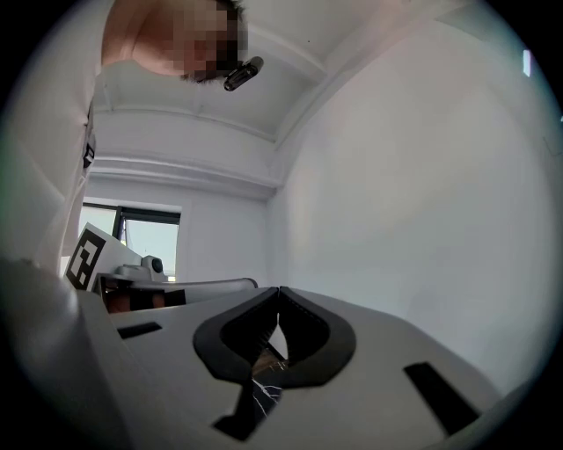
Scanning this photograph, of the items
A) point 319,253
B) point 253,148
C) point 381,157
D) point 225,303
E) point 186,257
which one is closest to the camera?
point 225,303

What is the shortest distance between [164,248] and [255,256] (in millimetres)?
1221

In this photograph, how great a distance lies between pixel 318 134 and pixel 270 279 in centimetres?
161.8

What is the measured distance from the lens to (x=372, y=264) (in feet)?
1.923

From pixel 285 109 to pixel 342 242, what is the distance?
2.105 metres

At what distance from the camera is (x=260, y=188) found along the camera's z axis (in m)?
1.539

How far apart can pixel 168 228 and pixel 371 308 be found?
2.167 metres

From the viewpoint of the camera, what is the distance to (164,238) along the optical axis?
1392mm

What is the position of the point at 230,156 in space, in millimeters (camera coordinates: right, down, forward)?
(-709, -911, 1624)

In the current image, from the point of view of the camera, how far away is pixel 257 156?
1.849 metres

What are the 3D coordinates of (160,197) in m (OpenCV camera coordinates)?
(-1.390, -0.306, 1.192)

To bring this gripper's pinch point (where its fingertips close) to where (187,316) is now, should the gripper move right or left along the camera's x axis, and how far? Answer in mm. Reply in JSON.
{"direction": "left", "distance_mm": 40}

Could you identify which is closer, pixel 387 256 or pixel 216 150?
pixel 387 256

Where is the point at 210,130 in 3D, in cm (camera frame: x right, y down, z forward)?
(-103.0, -134.6, 154.6)

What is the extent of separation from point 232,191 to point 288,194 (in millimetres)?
675

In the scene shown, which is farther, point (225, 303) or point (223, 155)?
point (223, 155)

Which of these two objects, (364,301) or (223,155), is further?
(223,155)

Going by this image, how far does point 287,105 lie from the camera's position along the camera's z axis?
1604 millimetres

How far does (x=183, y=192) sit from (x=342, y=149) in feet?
5.456

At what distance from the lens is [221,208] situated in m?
1.526

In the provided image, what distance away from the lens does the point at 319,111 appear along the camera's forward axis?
1013 millimetres

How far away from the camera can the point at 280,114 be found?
1.758m

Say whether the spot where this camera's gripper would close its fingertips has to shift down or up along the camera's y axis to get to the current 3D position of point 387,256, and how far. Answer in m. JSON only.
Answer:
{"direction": "down", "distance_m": 0.100}

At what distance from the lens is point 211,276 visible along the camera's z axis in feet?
4.372

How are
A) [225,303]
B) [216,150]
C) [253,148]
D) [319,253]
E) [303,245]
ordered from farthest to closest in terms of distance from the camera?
[253,148]
[216,150]
[303,245]
[319,253]
[225,303]

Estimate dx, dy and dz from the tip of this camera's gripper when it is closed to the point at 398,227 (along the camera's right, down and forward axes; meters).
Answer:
(0.539, -0.039, 0.389)

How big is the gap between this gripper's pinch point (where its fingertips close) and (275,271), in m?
1.429
